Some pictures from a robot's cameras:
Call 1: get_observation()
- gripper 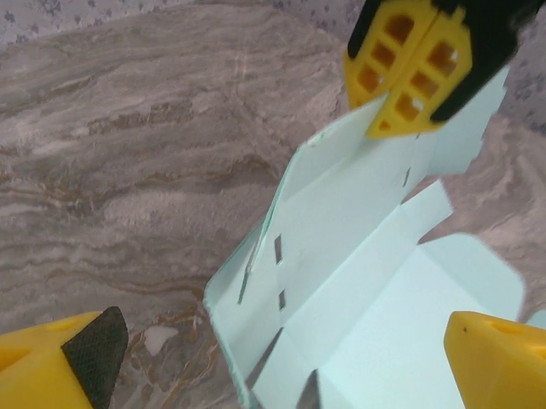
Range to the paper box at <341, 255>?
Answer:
about 23.8 centimetres
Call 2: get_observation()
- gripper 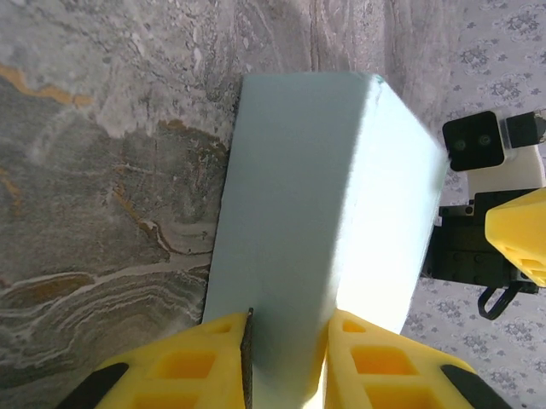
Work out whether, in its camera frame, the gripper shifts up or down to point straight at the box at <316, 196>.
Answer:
up
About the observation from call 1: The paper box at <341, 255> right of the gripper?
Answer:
yes
